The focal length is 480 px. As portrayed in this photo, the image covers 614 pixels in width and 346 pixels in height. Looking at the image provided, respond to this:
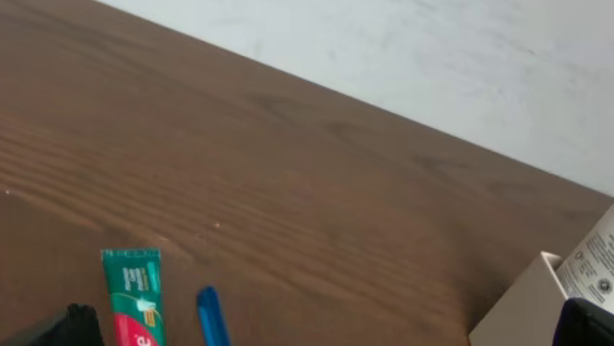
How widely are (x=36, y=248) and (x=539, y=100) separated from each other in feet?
1.904

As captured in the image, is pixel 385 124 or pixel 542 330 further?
pixel 385 124

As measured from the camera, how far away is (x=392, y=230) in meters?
0.427

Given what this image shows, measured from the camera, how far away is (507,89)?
0.603 metres

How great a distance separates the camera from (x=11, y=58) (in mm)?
425

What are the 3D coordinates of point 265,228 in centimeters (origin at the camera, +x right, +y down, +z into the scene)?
(-3.1, 4.3, 37.0)

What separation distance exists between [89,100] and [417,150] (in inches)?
14.08

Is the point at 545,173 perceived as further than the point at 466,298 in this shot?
Yes

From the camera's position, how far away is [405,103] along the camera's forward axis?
24.63 inches

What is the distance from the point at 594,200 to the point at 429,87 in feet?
0.929

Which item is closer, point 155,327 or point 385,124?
point 155,327

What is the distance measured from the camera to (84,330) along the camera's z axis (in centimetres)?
9.1

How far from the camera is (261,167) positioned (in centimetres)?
43.2

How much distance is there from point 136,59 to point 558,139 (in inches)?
21.39

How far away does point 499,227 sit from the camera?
1.638ft

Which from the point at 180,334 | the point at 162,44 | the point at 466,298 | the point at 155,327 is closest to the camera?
the point at 155,327

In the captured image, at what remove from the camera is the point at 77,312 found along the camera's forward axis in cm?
8.9

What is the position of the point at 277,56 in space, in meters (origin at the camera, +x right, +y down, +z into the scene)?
(-0.037, -0.148, 0.604)

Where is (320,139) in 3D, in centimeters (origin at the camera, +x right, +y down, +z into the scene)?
(1.5, -3.6, 50.8)

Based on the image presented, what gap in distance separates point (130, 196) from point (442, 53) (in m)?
0.415

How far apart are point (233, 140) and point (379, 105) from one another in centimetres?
25.1

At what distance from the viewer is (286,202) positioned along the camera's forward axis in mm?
404

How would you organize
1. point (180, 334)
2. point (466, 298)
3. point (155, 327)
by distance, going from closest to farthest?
point (155, 327), point (180, 334), point (466, 298)
